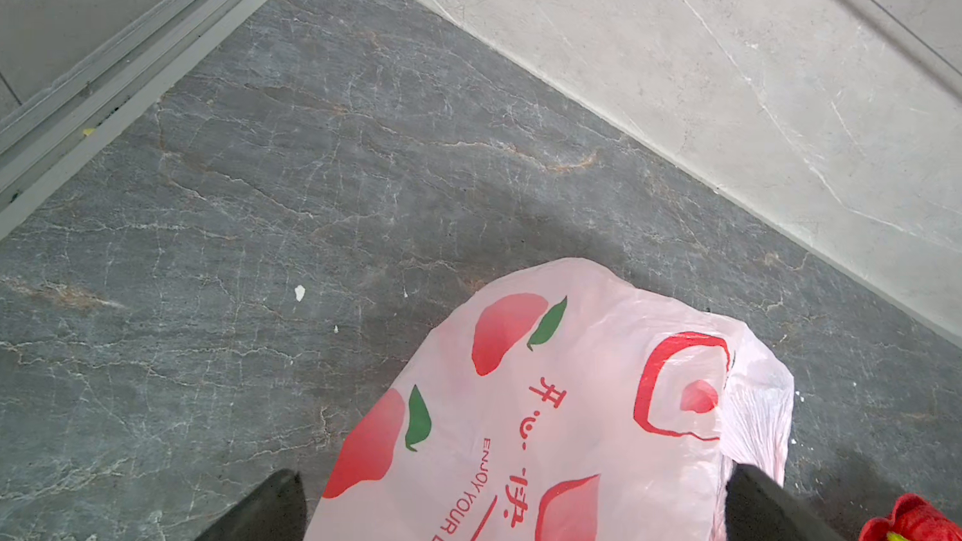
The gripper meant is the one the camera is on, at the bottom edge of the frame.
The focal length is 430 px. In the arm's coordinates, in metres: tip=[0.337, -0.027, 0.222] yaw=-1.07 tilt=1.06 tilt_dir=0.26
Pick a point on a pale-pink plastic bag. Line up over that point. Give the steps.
Pale-pink plastic bag: pixel (519, 516)
Where the gripper would land: (409, 517)
Error right in the picture ≈ 0.038 m
Error up in the picture ≈ -0.001 m
Picture right, in the arm's axes = (cos(yaw), sin(yaw)) = (cos(-1.07), sin(-1.07)) = (0.480, -0.877)
Picture up, in the arm's axes = (-sin(yaw), cos(yaw)) = (0.877, 0.480)
Move = error right · picture right + error up · picture up = 0.038 · (0.480, -0.877) + (-0.001) · (0.877, 0.480) = (0.017, -0.034) m
Goal = tip + move = (0.337, -0.027) + (0.017, -0.034) = (0.354, -0.061) m
Length of the move = √(0.017² + (-0.034)²) = 0.038 m
Lined up already (within 0.02 m)? 0.038 ≥ 0.02, so no
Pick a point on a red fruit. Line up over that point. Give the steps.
Red fruit: pixel (566, 526)
Where the gripper would land: (409, 517)
Error right in the picture ≈ 0.046 m
Error up in the picture ≈ -0.003 m
Picture right, in the arm's axes = (cos(yaw), sin(yaw)) = (cos(-1.07), sin(-1.07)) = (0.480, -0.877)
Picture up, in the arm's axes = (-sin(yaw), cos(yaw)) = (0.877, 0.480)
Move = error right · picture right + error up · picture up = 0.046 · (0.480, -0.877) + (-0.003) · (0.877, 0.480) = (0.019, -0.042) m
Goal = tip + move = (0.337, -0.027) + (0.019, -0.042) = (0.356, -0.069) m
Length of the move = √(0.019² + (-0.042)²) = 0.046 m
Lined up already (within 0.02 m)? 0.046 ≥ 0.02, so no
